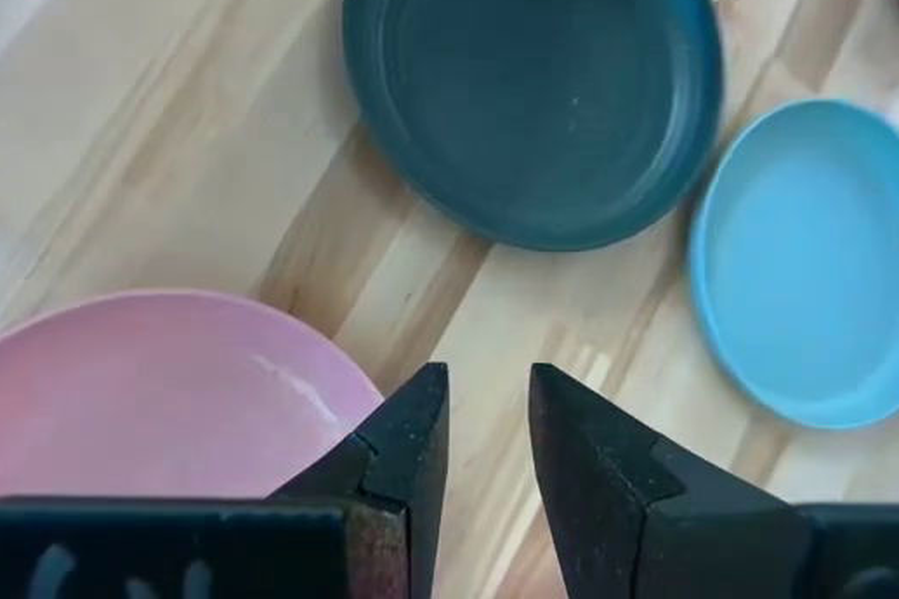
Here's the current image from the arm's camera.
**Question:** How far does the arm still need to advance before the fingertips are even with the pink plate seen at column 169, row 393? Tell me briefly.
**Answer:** That'd be 11.6 centimeters.

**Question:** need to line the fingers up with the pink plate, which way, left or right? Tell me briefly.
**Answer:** That's left.

